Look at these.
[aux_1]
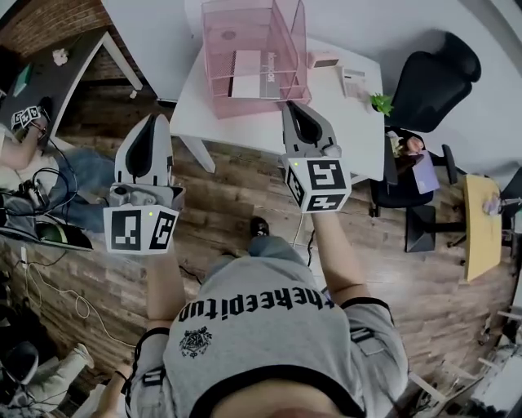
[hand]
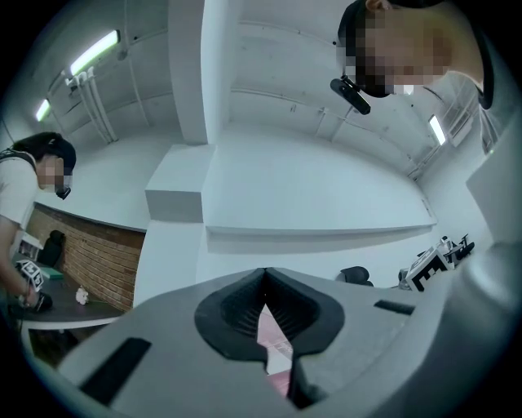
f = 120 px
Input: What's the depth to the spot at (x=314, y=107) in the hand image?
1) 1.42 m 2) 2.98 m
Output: 1
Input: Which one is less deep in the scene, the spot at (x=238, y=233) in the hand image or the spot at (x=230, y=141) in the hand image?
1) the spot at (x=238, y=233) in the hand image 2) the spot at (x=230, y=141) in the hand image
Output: 1
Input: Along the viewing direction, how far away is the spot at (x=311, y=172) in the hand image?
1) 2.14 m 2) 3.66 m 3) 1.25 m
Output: 3
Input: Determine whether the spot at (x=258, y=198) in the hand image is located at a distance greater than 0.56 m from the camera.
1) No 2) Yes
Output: 2
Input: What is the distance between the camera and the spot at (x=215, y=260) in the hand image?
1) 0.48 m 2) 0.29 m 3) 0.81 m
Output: 3
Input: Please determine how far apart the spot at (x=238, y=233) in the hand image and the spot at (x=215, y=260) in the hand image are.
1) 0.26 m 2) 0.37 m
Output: 1
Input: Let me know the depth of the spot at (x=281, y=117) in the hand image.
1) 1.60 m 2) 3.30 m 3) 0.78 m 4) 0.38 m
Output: 1
